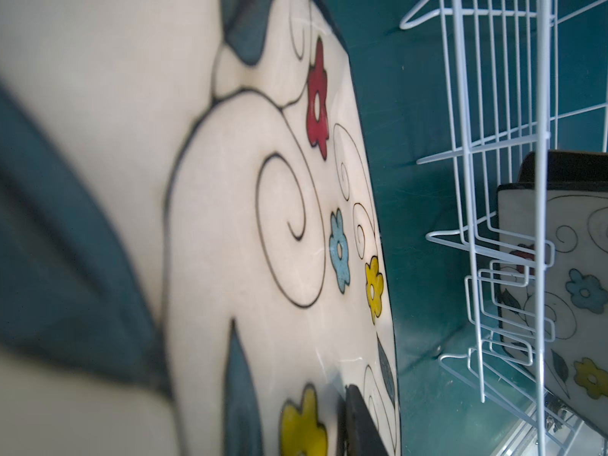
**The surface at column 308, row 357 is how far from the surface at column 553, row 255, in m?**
Somewhere around 0.281 meters.

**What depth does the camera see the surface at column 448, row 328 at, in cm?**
30.5 centimeters from the camera.

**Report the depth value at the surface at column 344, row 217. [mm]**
Looks like 135 millimeters.

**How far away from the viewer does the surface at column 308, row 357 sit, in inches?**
Its depth is about 3.3 inches.

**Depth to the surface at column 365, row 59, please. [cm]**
Looks like 20.1 centimeters.

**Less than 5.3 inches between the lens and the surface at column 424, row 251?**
No

